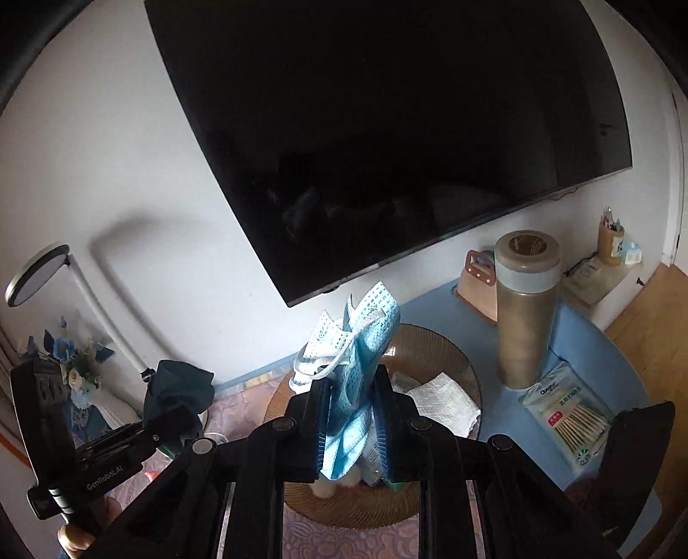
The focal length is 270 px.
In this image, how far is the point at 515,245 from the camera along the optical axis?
0.688 feet

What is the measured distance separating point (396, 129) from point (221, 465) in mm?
345

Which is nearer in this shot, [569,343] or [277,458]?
[277,458]

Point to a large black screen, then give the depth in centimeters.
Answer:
(387, 128), 26.6 centimeters

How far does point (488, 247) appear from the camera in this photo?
511mm

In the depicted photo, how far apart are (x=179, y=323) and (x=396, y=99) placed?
0.528 m

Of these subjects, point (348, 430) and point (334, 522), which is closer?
point (348, 430)

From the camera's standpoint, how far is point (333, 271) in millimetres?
350

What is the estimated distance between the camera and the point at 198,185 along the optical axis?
0.341 meters

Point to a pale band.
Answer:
[526,279]

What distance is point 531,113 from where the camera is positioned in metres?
0.266

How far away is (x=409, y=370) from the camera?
14.10 inches

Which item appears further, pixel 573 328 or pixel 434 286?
pixel 434 286

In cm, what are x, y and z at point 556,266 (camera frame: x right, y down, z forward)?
(18.6, -3.3, 17.9)

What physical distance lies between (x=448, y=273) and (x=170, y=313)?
0.574 m

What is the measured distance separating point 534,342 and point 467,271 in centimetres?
22.3

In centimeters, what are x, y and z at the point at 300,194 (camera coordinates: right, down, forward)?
(-5.4, -12.9, 29.1)

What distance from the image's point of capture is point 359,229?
0.328 m

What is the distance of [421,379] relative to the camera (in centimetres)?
34.4
